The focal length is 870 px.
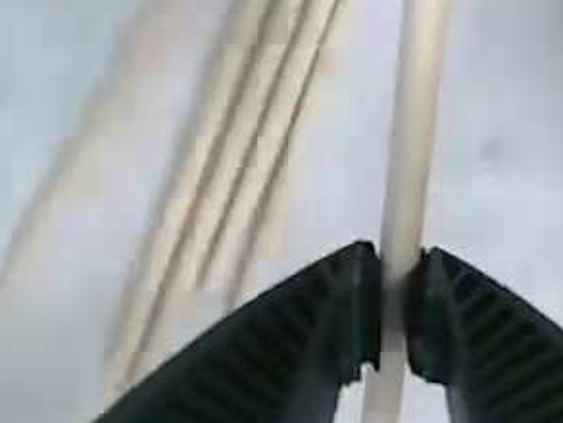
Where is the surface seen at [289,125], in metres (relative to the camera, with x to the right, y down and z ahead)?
(0.002, -0.021, 0.212)

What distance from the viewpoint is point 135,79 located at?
0.707 ft

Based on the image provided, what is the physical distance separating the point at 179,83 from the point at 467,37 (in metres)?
0.070

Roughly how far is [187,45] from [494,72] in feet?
0.244

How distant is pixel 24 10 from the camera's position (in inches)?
8.57

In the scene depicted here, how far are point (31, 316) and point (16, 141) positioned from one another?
44mm

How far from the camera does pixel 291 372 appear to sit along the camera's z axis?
10.7 centimetres

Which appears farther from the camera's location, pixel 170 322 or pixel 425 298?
pixel 170 322

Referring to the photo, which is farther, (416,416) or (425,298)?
(416,416)

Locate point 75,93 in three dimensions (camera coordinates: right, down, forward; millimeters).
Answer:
(-49, -29, 219)

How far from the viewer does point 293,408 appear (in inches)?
4.01

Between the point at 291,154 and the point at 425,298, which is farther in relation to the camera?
the point at 291,154

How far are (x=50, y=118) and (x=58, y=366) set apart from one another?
0.062 m

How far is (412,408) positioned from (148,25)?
11.4 cm

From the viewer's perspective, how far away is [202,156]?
21.7cm

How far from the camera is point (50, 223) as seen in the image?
0.226 meters

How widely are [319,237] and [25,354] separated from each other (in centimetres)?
7.9

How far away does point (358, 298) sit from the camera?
125mm

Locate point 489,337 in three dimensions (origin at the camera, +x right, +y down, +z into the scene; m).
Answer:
(0.026, 0.016, 0.111)

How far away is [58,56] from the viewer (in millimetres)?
218

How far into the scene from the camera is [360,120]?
209 millimetres
